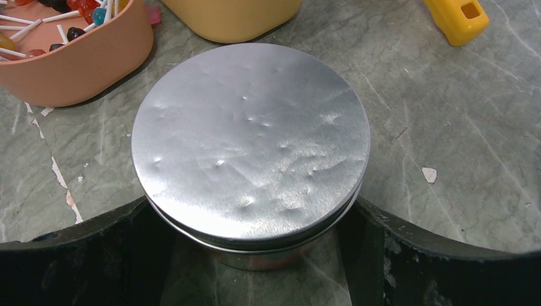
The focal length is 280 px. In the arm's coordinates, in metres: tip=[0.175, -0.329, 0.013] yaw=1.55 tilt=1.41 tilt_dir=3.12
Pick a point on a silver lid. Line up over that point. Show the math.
Silver lid: pixel (251, 138)
Where the gripper would land: (258, 187)
Offset right in the image: about -0.003 m
Offset up in the image: about -0.008 m (measured in the arm's xy plane; from this camera angle, the point appears above the landing spot)
Image right, in the arm's axes = (cos(yaw), sin(yaw)) = (cos(1.55), sin(1.55)) = (0.021, 1.000)
Image up, in the arm's axes = (-sin(yaw), cos(yaw)) = (-1.000, 0.021)
Move = offset right * image right + offset up * image up = -0.003 * (0.021, 1.000) + (-0.008) * (-1.000, 0.021) = (0.008, -0.003) m
Target = tip + move = (0.175, -0.329) + (0.008, -0.003) = (0.183, -0.332) m
Distance to move = sqrt(0.008^2 + (-0.003)^2) = 0.009 m
Lined up before the move (within 0.02 m)? 0.009 < 0.02, so yes
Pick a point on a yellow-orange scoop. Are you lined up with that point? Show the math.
Yellow-orange scoop: pixel (459, 15)
Where the gripper would land: (258, 187)
Offset right in the image: about 0.142 m
Offset up in the image: about 0.130 m
Image right, in the arm's axes = (cos(yaw), sin(yaw)) = (cos(1.55), sin(1.55)) = (0.021, 1.000)
Image up, in the arm's axes = (-sin(yaw), cos(yaw)) = (-1.000, 0.021)
Move = offset right * image right + offset up * image up = 0.142 * (0.021, 1.000) + 0.130 * (-1.000, 0.021) = (-0.127, 0.145) m
Target = tip + move = (0.175, -0.329) + (-0.127, 0.145) = (0.048, -0.184) m
Distance to move = sqrt((-0.127)^2 + 0.145^2) = 0.193 m
Lined up (within 0.02 m)? 0.193 >= 0.02, so no
